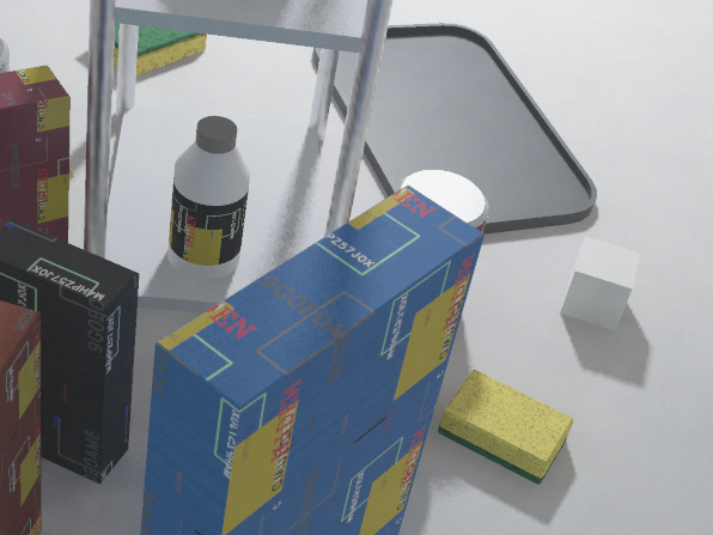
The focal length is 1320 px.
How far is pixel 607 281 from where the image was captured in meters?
1.065

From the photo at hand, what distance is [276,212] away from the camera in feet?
3.681

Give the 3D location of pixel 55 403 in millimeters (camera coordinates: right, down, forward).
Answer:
(-195, 89, 864)

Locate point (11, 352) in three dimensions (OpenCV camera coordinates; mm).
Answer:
(-182, 45, 706)

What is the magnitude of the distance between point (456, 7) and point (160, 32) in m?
0.355

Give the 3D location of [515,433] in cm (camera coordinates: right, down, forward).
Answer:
(11.6, 12.1, 95.6)

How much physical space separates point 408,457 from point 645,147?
0.611m

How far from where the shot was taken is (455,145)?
49.29 inches

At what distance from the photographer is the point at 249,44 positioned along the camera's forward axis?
52.37 inches

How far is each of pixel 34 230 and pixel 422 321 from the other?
272 millimetres

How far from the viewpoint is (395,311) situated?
663 mm

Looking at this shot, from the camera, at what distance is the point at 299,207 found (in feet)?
3.712

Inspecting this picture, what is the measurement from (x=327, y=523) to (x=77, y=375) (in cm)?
19.6

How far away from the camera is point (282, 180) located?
3.793ft

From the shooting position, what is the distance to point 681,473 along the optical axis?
0.985 m

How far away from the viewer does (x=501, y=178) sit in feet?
4.015
